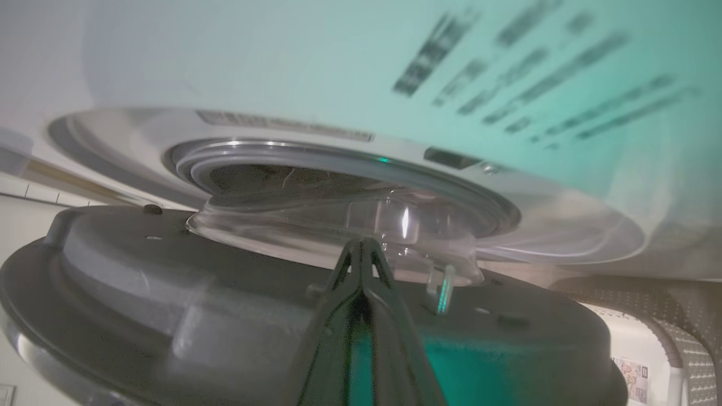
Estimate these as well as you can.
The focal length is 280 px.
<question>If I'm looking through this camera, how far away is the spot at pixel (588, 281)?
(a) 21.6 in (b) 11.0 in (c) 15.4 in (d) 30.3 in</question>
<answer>c</answer>
